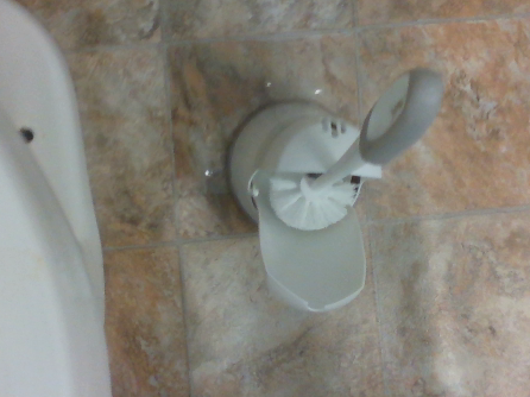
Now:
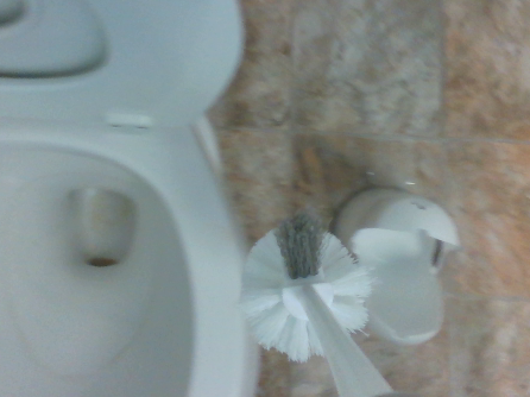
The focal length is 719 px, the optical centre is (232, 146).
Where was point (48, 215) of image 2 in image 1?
out of view
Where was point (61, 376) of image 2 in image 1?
out of view
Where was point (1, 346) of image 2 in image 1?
out of view
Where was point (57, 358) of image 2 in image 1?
out of view
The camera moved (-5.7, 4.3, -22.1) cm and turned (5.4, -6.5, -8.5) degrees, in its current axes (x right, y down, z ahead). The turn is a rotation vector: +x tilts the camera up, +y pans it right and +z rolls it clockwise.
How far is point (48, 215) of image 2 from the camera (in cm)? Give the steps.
Match in image 1: out of view, so can't triangulate
Depth by eye ≈ 79.7 cm
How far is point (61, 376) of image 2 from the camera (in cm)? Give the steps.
Match in image 1: out of view, so can't triangulate
Depth by eye ≈ 71.3 cm
